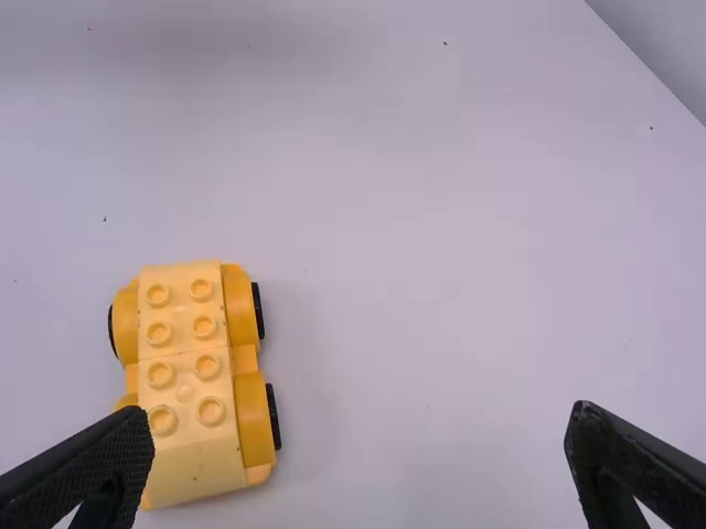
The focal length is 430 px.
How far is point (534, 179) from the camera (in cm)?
28.5
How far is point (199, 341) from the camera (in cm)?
16.1
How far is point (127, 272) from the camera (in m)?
0.212
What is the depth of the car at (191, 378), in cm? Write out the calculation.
Real span ≈ 8.8 cm
Endpoints: (175, 264), (209, 496)
Span in pixels = √((209 − 175)² + (496 − 264)²) = 234 px
Distance = focal length × real span ÷ span in pixels = 430 × 8.8 ÷ 234 = 16.2 cm
